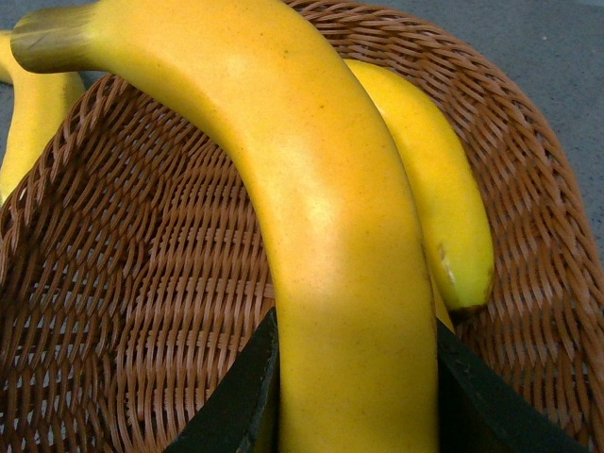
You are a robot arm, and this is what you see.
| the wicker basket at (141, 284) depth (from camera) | 206mm |
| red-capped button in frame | no |
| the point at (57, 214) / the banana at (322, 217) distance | 160mm |
